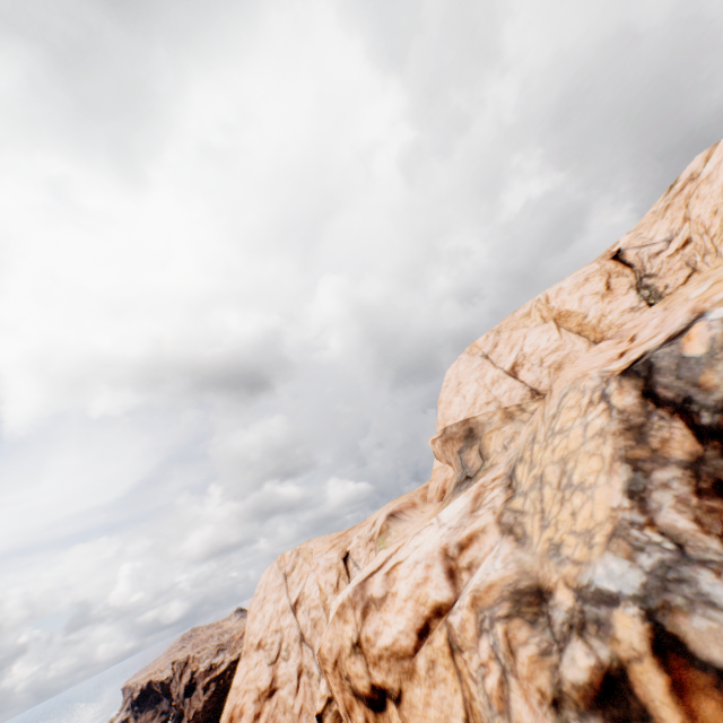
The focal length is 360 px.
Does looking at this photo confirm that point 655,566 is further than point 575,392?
No

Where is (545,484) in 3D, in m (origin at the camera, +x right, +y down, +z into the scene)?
(6.38, 4.26, 12.55)

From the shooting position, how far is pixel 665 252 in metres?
23.8

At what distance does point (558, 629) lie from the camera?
9.66m

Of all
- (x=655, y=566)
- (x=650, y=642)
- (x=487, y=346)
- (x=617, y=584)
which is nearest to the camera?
(x=650, y=642)

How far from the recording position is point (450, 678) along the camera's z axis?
12070mm

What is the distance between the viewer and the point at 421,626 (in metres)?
13.9

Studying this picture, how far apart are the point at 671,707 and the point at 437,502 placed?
2879 centimetres

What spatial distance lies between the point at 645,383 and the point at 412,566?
10.9 m

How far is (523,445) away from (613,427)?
4.98 m

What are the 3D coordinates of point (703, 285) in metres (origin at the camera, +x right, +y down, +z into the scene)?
(12.89, -2.88, 13.63)

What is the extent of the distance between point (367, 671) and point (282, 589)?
126ft

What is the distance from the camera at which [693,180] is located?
23156mm

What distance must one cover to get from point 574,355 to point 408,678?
2572cm

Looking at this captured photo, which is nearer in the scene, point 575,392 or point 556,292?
point 575,392

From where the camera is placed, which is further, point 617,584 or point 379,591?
point 379,591

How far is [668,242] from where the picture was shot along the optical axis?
2402cm

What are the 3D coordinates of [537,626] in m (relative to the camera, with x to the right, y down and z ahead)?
(4.96, 7.48, 10.21)

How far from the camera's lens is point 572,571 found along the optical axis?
1009 cm

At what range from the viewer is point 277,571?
165 feet

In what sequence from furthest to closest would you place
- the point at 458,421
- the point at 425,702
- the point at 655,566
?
the point at 458,421 > the point at 425,702 > the point at 655,566

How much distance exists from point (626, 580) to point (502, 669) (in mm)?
4650

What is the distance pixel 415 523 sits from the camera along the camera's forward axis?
33531 millimetres
